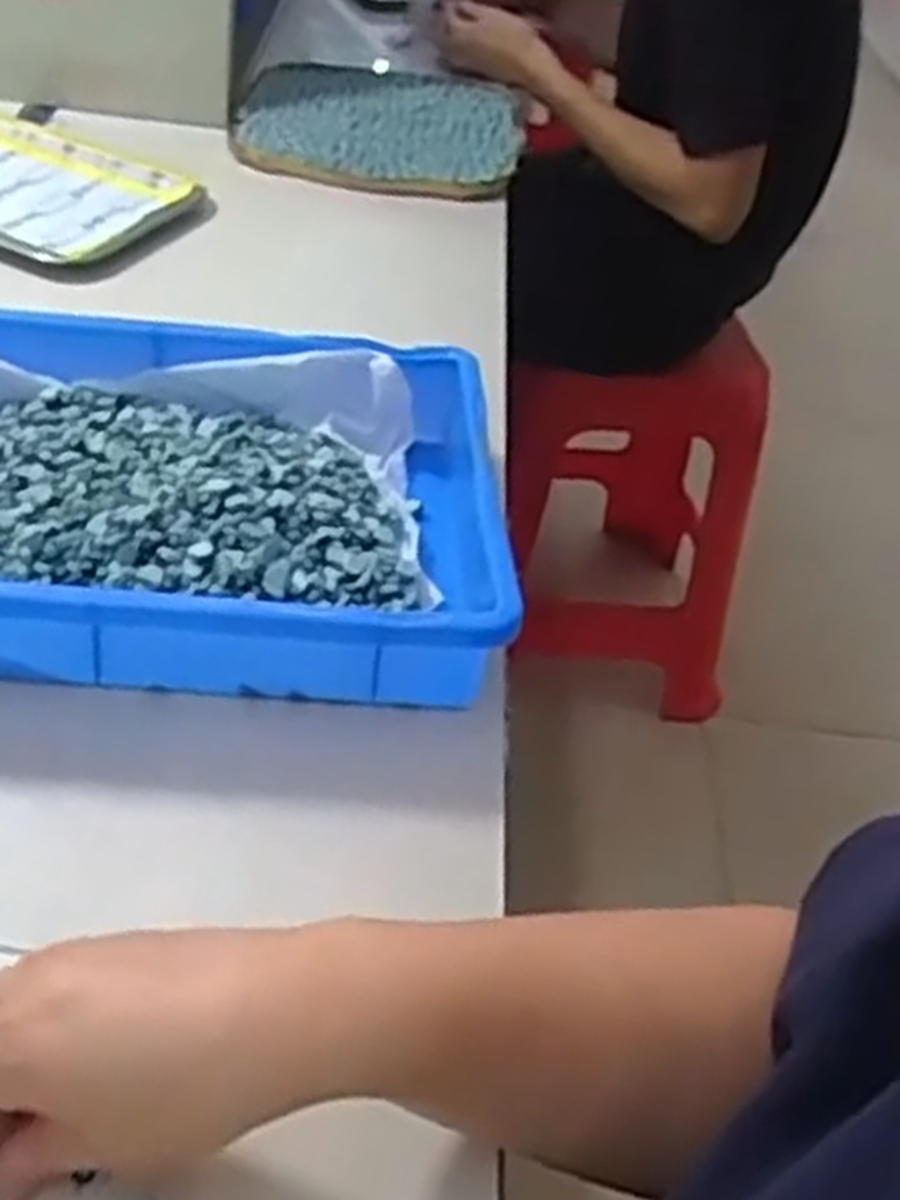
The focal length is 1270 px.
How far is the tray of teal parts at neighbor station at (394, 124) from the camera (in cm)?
115.1
